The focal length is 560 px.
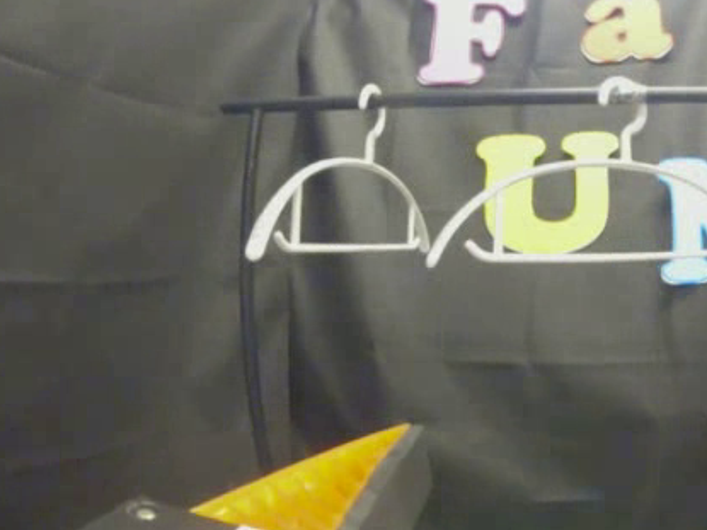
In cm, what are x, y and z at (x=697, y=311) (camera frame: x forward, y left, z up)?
(90.8, -65.1, -13.0)

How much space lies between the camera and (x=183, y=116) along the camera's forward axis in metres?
1.149

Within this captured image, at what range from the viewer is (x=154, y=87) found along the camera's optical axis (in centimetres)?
108.1

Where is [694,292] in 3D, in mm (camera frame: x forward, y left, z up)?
(914, -649, -87)

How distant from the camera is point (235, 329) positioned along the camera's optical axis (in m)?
1.251

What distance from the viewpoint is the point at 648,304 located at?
0.951m

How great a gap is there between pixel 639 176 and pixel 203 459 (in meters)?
1.202

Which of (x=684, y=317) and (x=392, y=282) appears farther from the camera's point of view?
(x=392, y=282)

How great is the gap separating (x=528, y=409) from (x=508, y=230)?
434mm

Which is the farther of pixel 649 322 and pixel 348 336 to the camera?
pixel 348 336

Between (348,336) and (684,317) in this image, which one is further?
(348,336)

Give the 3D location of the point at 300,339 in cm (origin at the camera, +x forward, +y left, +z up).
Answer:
(128.0, 13.2, -20.0)

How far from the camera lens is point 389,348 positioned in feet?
3.851

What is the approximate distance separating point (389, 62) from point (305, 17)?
347mm

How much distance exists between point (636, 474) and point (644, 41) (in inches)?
44.52

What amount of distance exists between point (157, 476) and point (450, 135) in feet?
3.676

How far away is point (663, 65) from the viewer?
102.7cm

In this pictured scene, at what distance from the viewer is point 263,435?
71.0cm

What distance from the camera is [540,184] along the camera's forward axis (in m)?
1.119

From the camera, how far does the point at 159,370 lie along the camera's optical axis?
1.088 metres

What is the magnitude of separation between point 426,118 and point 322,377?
0.738 metres
